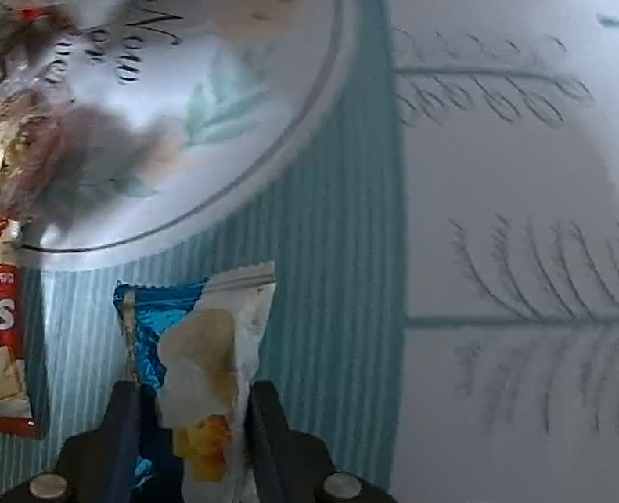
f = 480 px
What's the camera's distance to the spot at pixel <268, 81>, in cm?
~15.9 cm

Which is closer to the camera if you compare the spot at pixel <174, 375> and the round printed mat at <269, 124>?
The spot at pixel <174, 375>

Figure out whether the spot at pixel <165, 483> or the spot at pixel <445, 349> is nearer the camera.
The spot at pixel <165, 483>

